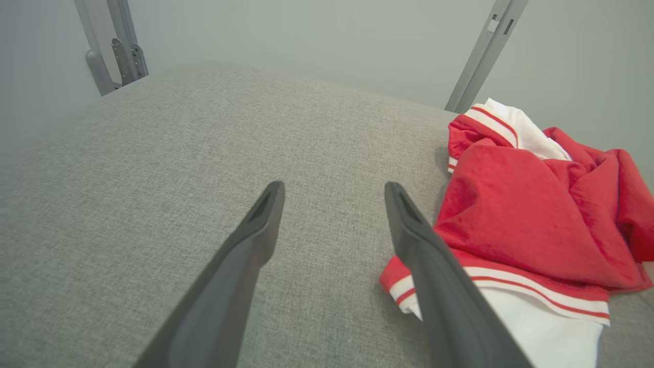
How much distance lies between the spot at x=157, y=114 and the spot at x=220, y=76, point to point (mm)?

About 119 mm, straight-line.

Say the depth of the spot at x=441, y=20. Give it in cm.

I'd say 60.6 cm.

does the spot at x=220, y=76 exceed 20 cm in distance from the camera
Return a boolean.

true

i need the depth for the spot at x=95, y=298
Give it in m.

About 0.131 m from the camera.

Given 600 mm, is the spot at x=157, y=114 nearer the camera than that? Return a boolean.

true

